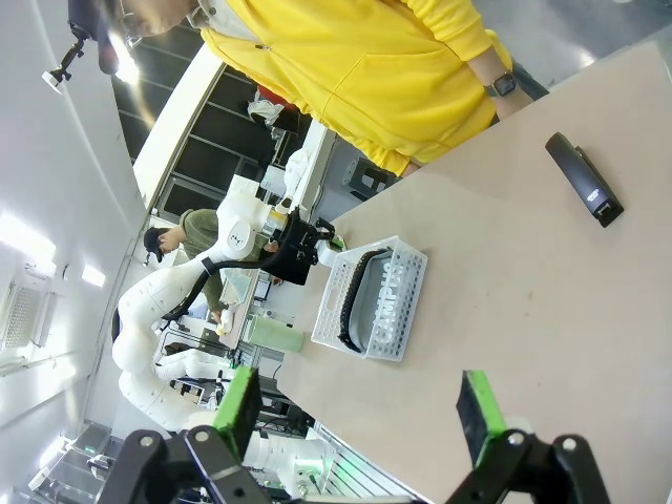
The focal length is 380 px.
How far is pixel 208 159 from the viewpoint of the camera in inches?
180.49

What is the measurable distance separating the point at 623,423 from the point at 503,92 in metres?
0.56

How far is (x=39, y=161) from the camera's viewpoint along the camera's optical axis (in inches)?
81.56

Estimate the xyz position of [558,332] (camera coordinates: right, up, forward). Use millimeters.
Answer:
(242, -79, 363)

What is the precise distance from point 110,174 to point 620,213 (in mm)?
4255

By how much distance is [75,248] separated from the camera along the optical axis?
306.4 centimetres

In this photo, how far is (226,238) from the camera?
0.92 m

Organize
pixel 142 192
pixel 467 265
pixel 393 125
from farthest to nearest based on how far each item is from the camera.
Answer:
1. pixel 142 192
2. pixel 393 125
3. pixel 467 265

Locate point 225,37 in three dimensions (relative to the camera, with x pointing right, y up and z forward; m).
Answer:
(-0.228, 0.455, 0.667)

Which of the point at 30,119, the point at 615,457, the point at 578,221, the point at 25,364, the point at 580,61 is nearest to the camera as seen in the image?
the point at 615,457

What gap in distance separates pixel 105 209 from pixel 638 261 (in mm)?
4420

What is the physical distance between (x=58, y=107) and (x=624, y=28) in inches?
140.60

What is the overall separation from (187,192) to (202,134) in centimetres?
76.8

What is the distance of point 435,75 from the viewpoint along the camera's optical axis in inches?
24.51

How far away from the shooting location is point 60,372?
119.52 inches

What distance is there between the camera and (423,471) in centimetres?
46.8

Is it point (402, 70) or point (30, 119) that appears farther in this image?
point (30, 119)

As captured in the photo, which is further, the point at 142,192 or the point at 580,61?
the point at 142,192

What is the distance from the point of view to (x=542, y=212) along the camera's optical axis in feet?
1.45

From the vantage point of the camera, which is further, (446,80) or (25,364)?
(25,364)

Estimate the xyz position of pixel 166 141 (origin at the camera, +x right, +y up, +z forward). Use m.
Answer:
(-2.136, 1.487, 4.309)

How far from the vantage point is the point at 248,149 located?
15.335 feet

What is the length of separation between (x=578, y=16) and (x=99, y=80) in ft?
11.85
